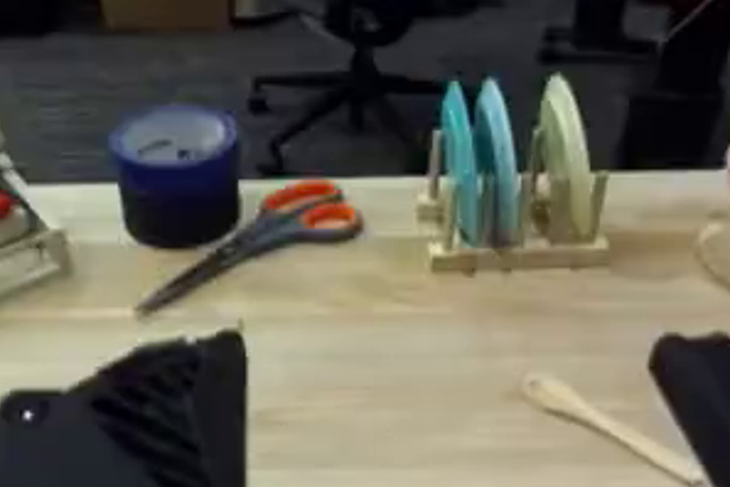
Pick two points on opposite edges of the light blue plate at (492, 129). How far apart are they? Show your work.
Actual span ~ 11.5 cm
Edges: (488, 79), (511, 245)
Span in pixels = sqrt((511 - 488)**2 + (245 - 79)**2) = 168 px
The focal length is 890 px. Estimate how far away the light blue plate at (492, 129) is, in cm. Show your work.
Depth = focal length * actual span / span in pixels = 890 * 11.5 / 168 = 60.9 cm
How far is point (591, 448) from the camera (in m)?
0.514
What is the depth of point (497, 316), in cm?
60.8
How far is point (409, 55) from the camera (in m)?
2.973
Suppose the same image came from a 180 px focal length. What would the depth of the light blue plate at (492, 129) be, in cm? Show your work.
Depth = focal length * actual span / span in pixels = 180 * 11.5 / 168 = 12.3 cm
